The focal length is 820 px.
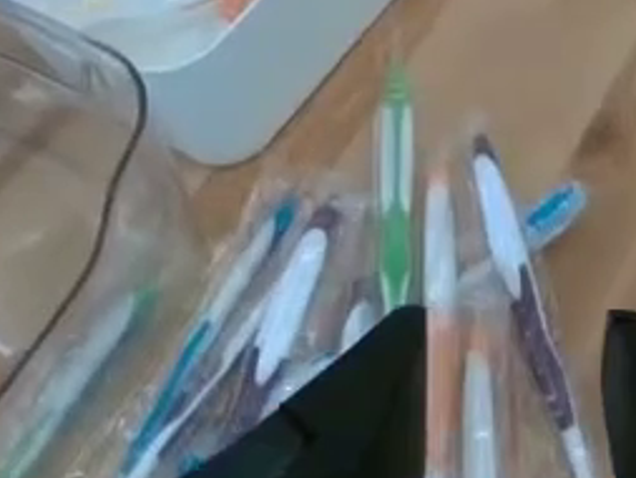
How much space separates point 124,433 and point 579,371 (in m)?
0.167

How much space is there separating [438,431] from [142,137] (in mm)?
140

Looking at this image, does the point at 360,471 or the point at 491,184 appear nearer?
the point at 360,471

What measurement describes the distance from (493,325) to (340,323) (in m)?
0.057

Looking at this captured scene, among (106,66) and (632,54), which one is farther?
(632,54)

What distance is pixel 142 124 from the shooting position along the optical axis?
0.249 meters

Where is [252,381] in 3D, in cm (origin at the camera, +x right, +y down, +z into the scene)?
(-2.2, 5.0, 30.1)

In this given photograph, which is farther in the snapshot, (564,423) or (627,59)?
(627,59)

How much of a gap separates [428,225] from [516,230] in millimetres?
34

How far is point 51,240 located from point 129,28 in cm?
10.2

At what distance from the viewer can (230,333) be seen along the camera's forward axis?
31.3cm

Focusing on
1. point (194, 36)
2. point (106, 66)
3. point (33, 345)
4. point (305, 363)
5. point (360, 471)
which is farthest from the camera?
point (194, 36)

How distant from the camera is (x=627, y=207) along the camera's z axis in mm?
316

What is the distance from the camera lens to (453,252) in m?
0.313

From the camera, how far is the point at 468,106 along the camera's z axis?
0.350m

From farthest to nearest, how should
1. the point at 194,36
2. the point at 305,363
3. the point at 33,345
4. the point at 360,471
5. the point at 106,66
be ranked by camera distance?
1. the point at 194,36
2. the point at 33,345
3. the point at 305,363
4. the point at 106,66
5. the point at 360,471

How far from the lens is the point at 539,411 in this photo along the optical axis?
28.6cm

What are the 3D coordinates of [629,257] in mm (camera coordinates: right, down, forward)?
(122, 8, 307)

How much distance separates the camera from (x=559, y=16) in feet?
1.189

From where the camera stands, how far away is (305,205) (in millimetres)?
337

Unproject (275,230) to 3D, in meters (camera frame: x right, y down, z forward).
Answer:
(-0.016, -0.004, 0.332)

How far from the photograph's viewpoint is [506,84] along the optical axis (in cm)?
35.2

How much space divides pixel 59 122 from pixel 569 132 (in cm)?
22.6
